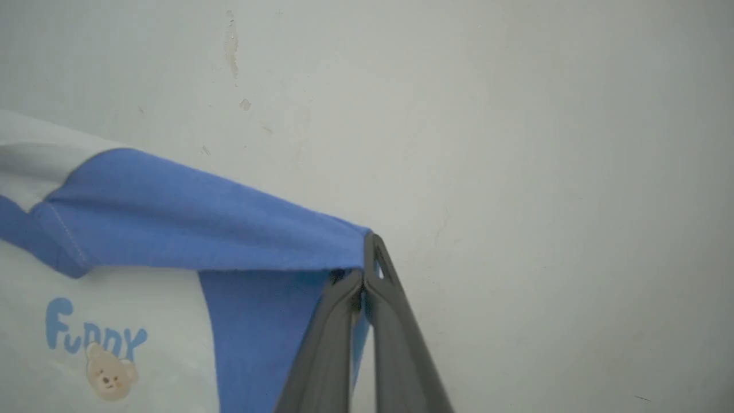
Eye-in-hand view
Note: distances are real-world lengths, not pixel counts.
straight-line distance the spot at [586, 126] to the spot at [448, 110]	21.3 cm.
straight-line distance the spot at [514, 18] to the spot at [89, 110]	70.4 cm.
straight-line distance the spot at [352, 36] to the spot at [408, 167]	21.7 cm.
the spot at [518, 357] depth (from camera)	47.7 cm.
the spot at [586, 126] depth from viewpoint	42.5 cm.
camera-to-spot at [89, 110] distance	45.8 cm.
